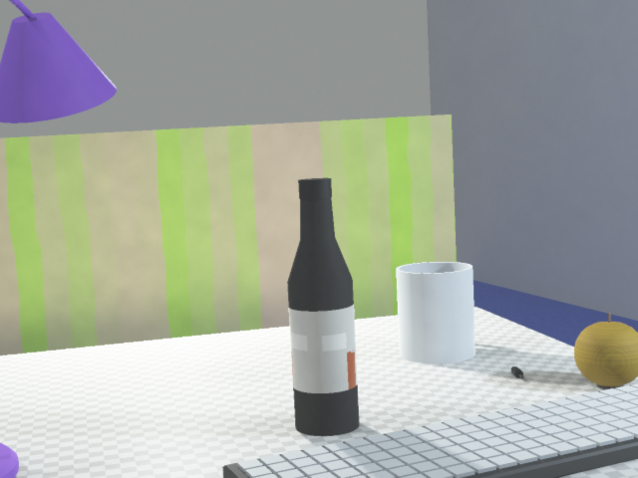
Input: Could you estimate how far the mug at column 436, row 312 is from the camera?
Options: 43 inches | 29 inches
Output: 43 inches
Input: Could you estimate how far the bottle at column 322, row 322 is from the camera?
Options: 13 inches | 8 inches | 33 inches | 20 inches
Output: 33 inches
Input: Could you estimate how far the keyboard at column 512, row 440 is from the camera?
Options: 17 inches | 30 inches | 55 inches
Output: 30 inches
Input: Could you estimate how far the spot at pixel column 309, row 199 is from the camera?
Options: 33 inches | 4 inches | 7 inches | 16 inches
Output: 33 inches
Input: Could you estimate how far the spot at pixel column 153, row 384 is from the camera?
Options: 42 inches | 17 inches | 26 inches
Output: 42 inches
